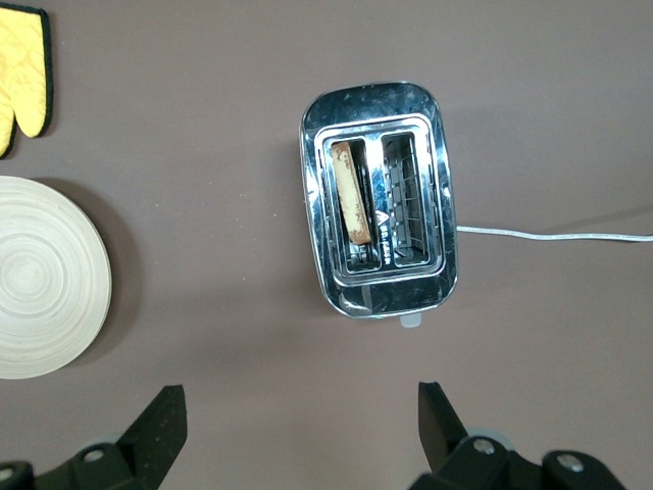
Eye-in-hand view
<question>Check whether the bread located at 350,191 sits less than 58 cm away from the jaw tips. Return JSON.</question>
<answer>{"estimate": true}</answer>
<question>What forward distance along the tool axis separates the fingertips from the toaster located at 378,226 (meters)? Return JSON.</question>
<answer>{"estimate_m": 0.260}</answer>
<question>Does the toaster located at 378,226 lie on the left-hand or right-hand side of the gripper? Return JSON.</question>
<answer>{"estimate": "right"}</answer>
